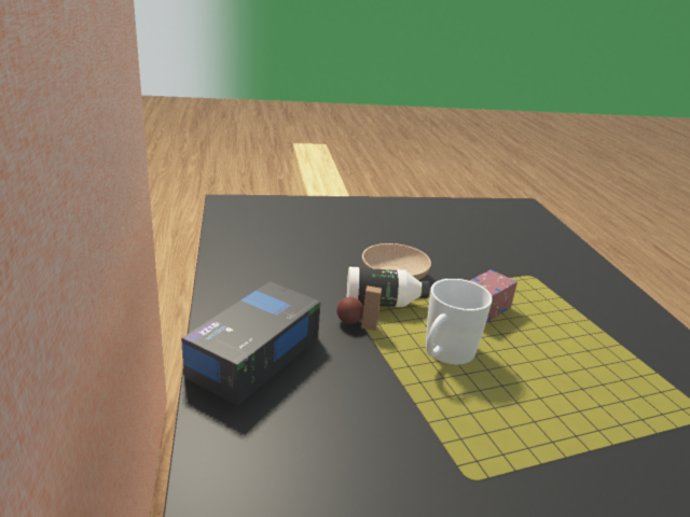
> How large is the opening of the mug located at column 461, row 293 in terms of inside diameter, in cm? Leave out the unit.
8.4
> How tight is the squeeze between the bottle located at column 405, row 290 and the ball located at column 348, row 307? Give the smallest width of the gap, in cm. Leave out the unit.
0.9
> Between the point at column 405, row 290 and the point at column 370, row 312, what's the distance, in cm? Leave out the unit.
8.2
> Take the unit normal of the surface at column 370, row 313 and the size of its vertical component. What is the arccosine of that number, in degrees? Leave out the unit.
90
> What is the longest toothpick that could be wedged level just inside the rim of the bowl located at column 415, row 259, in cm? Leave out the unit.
12.2
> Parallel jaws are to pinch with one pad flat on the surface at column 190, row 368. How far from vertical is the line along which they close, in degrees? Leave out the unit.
90
